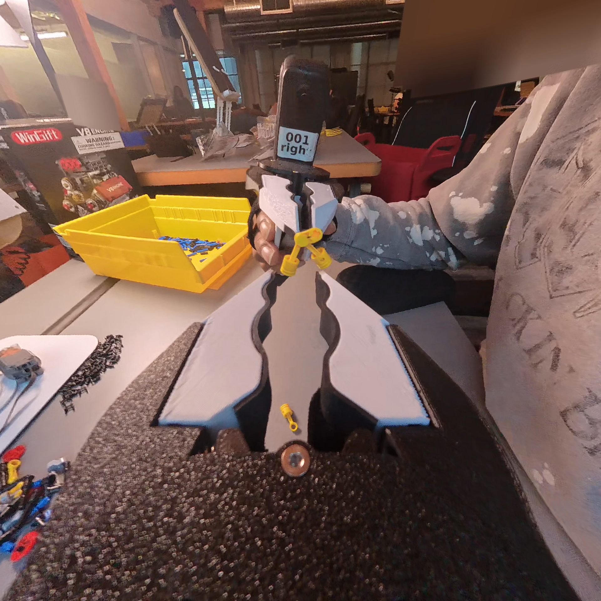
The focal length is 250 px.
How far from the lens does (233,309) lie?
10.3cm

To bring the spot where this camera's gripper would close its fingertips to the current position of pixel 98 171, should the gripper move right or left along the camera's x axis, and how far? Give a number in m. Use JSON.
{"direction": "left", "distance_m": 0.431}

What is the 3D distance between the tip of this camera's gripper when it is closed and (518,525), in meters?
0.126

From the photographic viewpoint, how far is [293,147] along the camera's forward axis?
0.868 ft

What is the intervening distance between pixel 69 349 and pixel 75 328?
0.055 m

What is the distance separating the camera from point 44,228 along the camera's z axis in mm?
1754

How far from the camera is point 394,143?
1.268m

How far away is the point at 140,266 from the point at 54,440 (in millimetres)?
275

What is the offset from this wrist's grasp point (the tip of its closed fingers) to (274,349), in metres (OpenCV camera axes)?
(-0.034, 0.079, 0.179)

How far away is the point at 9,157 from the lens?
446mm

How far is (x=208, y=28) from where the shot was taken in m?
4.922

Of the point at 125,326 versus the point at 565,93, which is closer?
the point at 565,93

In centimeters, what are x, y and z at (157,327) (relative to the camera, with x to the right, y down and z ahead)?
(-21.3, 4.1, 37.7)

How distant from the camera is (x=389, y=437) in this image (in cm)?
6.2

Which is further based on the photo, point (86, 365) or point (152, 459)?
point (86, 365)

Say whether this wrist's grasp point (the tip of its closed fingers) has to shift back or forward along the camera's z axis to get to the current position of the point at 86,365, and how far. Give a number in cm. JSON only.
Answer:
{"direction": "forward", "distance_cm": 17.1}

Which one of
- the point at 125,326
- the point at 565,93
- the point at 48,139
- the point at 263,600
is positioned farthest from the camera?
the point at 48,139

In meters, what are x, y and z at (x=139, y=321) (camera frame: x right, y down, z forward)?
(-0.249, 0.032, 0.391)

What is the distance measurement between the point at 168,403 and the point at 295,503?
41 millimetres

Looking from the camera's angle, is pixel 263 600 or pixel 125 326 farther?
pixel 125 326

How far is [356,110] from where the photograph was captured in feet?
10.184

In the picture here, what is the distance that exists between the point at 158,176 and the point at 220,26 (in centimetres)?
664.9

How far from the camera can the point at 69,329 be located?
1.259ft

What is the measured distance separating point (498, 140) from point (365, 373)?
1.222ft

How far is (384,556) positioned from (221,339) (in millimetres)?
69

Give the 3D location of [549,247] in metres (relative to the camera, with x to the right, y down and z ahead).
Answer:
(0.202, -0.043, 0.205)

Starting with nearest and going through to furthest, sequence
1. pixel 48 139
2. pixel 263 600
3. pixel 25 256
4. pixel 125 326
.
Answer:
1. pixel 263 600
2. pixel 125 326
3. pixel 48 139
4. pixel 25 256
